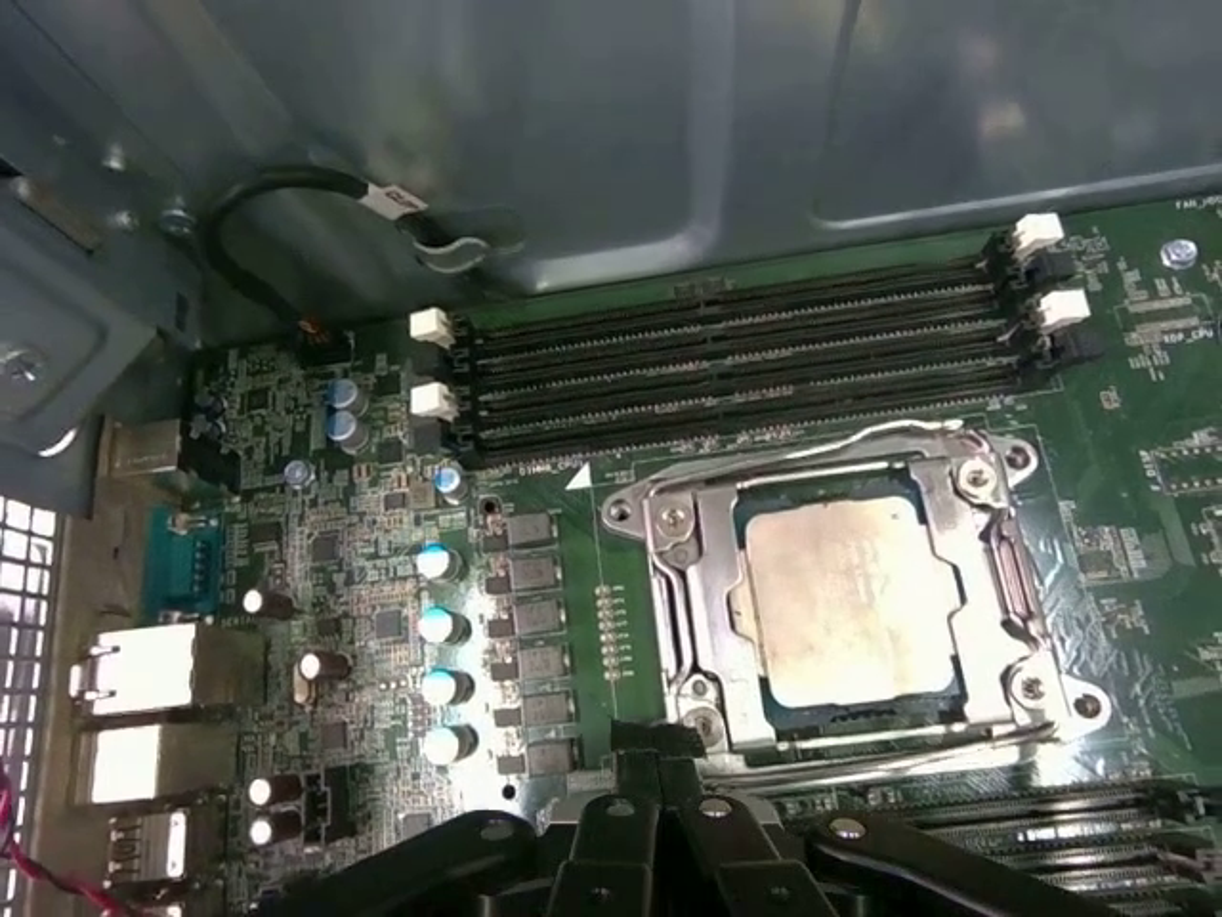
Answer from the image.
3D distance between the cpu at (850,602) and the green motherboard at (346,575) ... 12.1 cm
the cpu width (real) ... 4.9 cm
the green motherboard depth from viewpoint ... 19.0 cm
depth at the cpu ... 16.6 cm
